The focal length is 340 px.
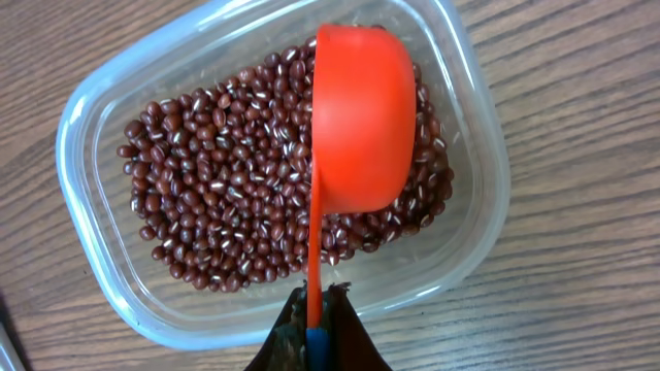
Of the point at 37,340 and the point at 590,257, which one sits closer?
the point at 590,257

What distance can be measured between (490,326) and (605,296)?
5.6 cm

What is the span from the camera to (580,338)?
16.7 cm

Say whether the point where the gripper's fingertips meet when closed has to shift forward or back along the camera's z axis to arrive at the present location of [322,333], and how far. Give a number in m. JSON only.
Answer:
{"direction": "back", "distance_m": 0.027}

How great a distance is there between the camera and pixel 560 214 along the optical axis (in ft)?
0.534

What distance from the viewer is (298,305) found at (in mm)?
80

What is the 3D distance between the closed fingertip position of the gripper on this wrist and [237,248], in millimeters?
67

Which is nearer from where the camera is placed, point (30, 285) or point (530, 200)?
point (530, 200)

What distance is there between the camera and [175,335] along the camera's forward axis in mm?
130

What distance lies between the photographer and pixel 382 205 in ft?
0.340

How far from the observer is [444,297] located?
17.9 cm

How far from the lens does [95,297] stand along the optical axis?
0.231 m

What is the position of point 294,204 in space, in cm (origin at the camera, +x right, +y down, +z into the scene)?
(-1.4, 0.9, 14.2)

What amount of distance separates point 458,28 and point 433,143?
7.0cm

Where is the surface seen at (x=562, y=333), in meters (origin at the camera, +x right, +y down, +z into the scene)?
(0.120, 0.076, 0.169)

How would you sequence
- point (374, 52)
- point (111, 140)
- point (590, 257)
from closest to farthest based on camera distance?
1. point (374, 52)
2. point (590, 257)
3. point (111, 140)

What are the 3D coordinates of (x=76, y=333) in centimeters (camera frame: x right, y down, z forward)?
(-18.0, 10.7, 23.8)

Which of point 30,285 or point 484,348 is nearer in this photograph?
point 484,348

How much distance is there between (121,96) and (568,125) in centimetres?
19.8

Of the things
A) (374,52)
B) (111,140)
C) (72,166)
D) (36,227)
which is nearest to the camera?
(374,52)

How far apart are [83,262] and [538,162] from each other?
288mm

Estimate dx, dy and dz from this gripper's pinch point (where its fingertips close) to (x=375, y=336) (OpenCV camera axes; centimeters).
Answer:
(2.8, 5.2, 9.5)

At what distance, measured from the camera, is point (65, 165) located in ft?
0.425

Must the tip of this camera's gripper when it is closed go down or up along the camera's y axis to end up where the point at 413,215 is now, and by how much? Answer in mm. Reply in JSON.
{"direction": "up", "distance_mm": 22}

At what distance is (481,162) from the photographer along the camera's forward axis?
0.549 ft

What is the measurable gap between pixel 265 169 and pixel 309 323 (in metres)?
0.080

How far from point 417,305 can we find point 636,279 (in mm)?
104
